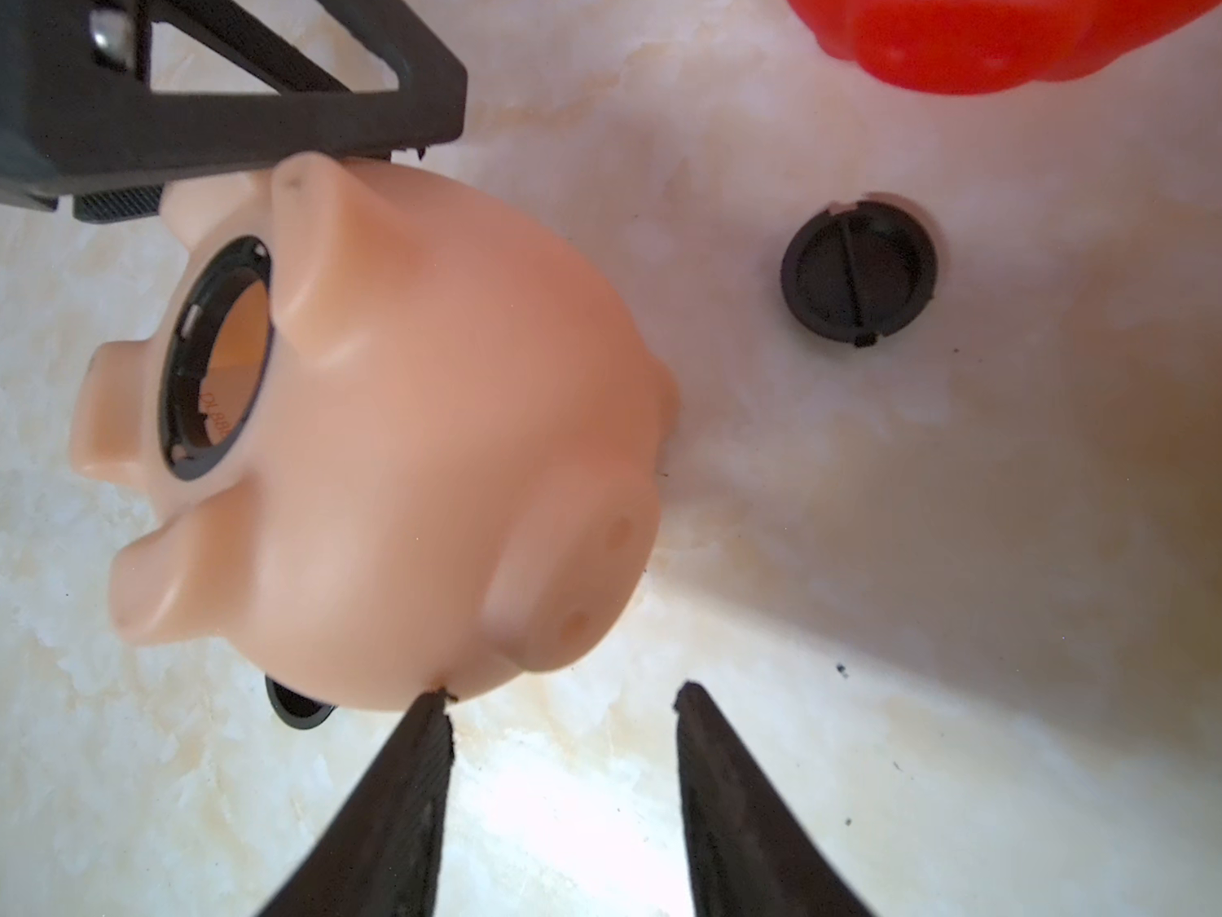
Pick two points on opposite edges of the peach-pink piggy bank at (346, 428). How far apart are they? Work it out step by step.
Actual size ≈ 12.4 cm
Opposite edges: (96, 352), (658, 523)
Size in pixels = √((658 - 96)² + (523 - 352)²) = 587 px
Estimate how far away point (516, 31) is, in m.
0.207
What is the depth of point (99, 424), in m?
0.112
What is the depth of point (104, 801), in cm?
23.0
